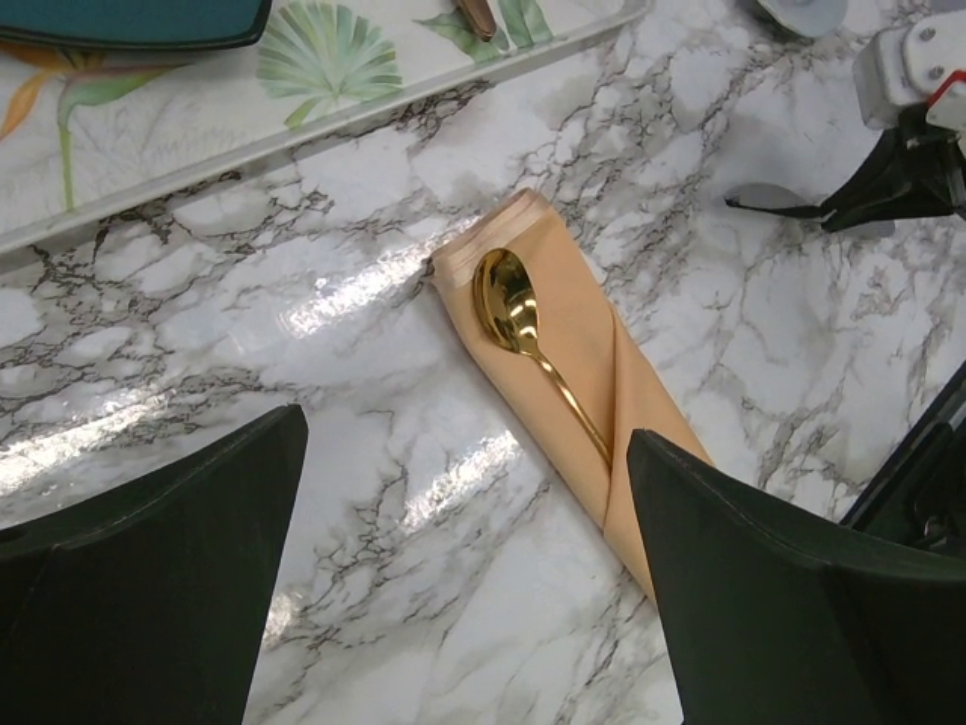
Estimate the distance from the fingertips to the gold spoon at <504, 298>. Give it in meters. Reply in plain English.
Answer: Measured at the fingertips, my distance to the gold spoon at <504, 298> is 0.150 m.
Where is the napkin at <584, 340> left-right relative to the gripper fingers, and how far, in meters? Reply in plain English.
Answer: The side offset from the fingertips to the napkin works out to 0.060 m to the right.
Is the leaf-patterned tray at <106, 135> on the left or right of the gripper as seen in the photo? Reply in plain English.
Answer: The leaf-patterned tray is positioned to the gripper's left.
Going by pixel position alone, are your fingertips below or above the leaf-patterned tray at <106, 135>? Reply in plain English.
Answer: In the photo, the fingertips are below the leaf-patterned tray at <106, 135>.
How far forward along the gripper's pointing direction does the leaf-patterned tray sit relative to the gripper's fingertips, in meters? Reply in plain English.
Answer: The fingertips would draw even with the leaf-patterned tray after a forward move of 0.139 m.
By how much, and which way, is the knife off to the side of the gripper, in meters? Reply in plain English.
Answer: With respect to the gripper tips, the lateral displacement of the knife is 0.006 m to the right.
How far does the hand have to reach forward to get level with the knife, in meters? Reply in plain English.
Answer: For the fingertips to be even with the knife, the arm must advance 0.251 m.
